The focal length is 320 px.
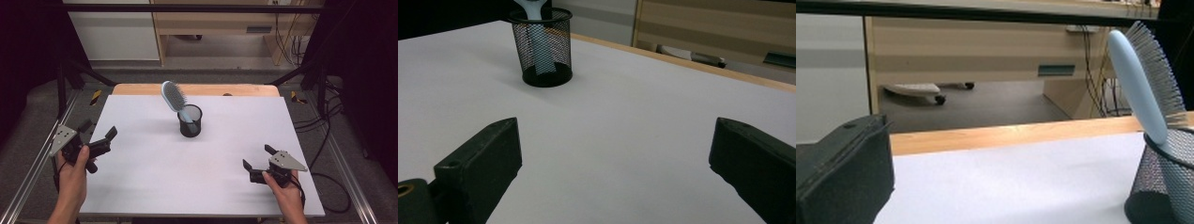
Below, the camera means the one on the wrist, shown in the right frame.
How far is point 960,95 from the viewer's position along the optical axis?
2.205 meters

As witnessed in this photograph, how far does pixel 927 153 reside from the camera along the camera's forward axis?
0.446 metres

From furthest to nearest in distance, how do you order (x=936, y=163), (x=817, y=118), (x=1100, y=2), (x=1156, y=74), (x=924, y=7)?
(x=1100, y=2), (x=817, y=118), (x=924, y=7), (x=936, y=163), (x=1156, y=74)

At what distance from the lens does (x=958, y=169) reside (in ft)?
1.375

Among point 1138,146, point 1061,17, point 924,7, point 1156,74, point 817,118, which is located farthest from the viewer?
point 817,118

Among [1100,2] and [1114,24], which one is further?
[1100,2]

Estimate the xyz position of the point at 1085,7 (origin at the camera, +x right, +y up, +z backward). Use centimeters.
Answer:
(42.9, 49.6, -150.4)

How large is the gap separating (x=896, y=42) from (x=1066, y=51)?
82.7 cm

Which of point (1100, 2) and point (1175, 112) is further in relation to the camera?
point (1100, 2)

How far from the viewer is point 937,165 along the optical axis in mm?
422

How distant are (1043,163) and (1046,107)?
1738mm

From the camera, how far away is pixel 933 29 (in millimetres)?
1400

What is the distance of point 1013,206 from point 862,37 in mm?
1163

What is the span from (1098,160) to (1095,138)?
0.069 metres

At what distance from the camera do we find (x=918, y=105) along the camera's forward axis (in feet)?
6.585

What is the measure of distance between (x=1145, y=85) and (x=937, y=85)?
209.8 centimetres

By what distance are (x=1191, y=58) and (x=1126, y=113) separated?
0.594m

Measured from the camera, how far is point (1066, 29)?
157.3 cm

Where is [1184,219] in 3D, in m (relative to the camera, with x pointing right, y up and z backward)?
(0.188, -0.106, -0.312)

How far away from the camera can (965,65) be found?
1.529m

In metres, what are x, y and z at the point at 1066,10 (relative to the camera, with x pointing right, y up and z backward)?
(0.341, 0.477, -1.497)

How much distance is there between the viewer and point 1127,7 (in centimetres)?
159.3

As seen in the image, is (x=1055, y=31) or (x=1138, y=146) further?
(x=1055, y=31)
